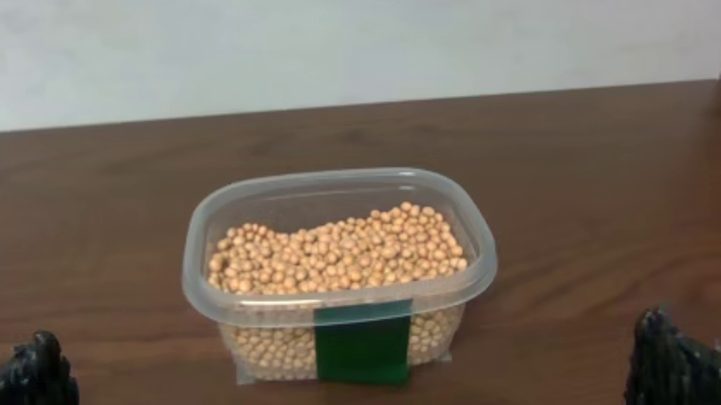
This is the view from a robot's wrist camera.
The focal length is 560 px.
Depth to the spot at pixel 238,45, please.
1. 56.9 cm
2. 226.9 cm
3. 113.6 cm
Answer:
1
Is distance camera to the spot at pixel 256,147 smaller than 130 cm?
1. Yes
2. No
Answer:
1
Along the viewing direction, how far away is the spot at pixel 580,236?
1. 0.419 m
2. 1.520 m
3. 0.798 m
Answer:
1
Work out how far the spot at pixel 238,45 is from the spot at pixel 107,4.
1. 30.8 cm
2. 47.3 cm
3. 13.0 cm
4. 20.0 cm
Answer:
3
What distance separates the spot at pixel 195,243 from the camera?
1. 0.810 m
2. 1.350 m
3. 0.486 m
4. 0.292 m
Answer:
4
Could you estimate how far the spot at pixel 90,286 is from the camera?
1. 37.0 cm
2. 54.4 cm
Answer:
1
